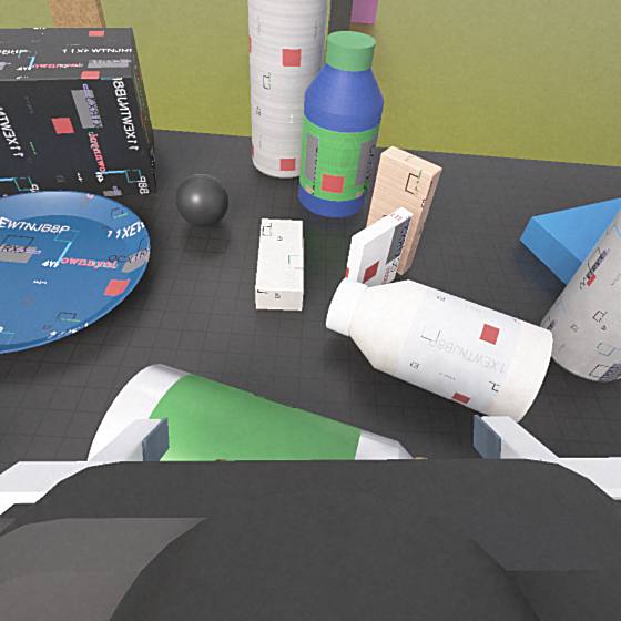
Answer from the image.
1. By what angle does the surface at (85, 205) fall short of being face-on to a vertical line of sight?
~38°
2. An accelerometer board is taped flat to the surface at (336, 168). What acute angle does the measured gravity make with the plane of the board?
~0°
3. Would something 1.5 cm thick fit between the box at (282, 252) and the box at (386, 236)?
yes
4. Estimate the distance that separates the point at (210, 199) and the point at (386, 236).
~12.5 cm
